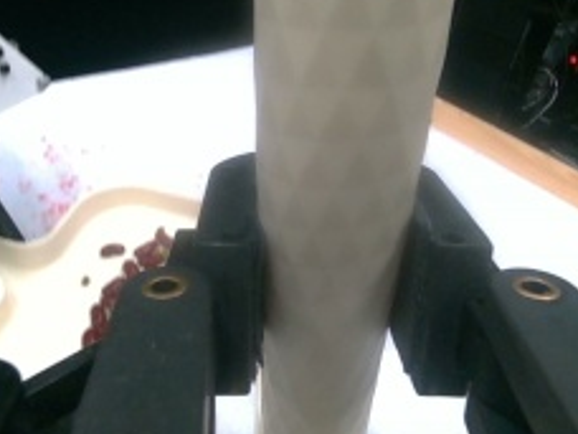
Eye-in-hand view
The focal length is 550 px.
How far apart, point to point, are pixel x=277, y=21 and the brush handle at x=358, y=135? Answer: 1.7cm
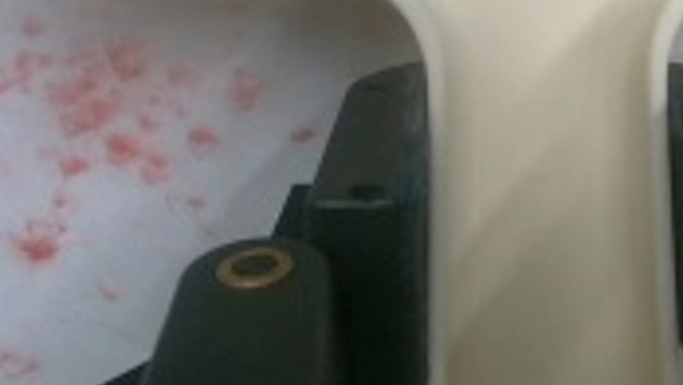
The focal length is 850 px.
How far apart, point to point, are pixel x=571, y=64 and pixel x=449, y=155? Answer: 1.8cm
